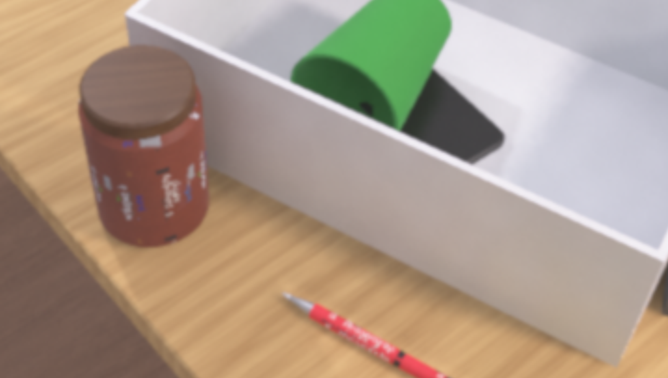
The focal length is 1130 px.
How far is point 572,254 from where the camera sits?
2.239 feet

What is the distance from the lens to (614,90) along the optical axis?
89.0 centimetres

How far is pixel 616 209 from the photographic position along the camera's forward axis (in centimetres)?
81.5

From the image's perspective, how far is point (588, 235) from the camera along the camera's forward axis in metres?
0.663

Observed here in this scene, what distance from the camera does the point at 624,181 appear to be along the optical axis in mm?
832

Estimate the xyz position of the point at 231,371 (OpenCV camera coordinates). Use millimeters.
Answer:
(-65, 115, 727)

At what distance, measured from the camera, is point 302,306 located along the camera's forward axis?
75.0cm

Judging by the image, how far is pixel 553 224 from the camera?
0.673m

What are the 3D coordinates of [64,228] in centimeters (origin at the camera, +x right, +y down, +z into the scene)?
(-18.8, 2.7, 79.8)

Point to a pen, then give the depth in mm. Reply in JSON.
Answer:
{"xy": [380, 349], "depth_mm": 729}

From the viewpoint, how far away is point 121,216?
2.475 feet
